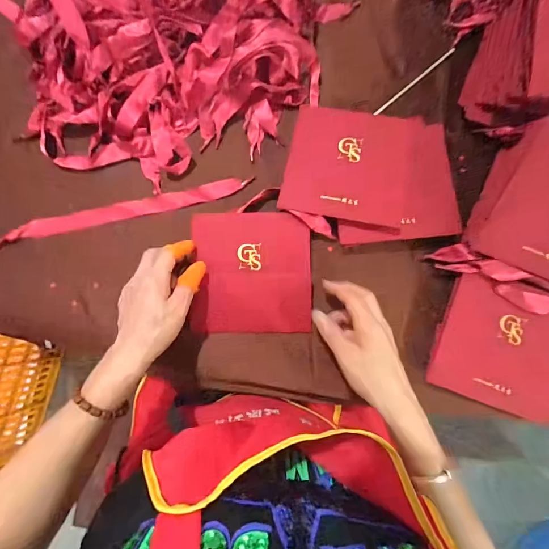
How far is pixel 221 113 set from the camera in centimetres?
41.1

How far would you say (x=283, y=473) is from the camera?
0.980ft

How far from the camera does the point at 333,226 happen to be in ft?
1.284

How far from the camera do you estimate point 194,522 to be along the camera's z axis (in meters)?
0.187

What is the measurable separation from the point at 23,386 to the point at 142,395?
53.3cm

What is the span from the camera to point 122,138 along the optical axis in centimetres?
42.9

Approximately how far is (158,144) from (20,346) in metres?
0.638

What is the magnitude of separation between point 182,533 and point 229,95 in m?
0.421

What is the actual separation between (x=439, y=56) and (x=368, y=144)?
0.171m

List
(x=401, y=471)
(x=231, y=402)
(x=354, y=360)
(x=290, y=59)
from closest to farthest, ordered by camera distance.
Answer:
(x=401, y=471) → (x=354, y=360) → (x=290, y=59) → (x=231, y=402)

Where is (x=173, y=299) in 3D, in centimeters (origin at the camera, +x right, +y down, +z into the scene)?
(-9.9, 2.4, 32.9)

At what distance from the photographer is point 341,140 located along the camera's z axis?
1.303 ft

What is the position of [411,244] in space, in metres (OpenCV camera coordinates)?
(0.158, -0.034, 0.384)

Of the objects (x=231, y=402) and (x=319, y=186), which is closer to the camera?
(x=319, y=186)

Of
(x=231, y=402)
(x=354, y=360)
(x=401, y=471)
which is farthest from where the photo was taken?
(x=231, y=402)

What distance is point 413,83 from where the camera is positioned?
43.6 centimetres

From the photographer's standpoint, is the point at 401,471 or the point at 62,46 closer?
the point at 401,471

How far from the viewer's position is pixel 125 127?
0.403 metres

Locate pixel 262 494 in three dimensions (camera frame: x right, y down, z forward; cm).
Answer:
(-1.0, 18.4, 27.9)

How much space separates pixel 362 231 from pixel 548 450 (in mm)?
990

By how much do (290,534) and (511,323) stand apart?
330mm

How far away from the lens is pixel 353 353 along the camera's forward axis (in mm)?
316

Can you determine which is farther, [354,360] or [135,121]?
[135,121]
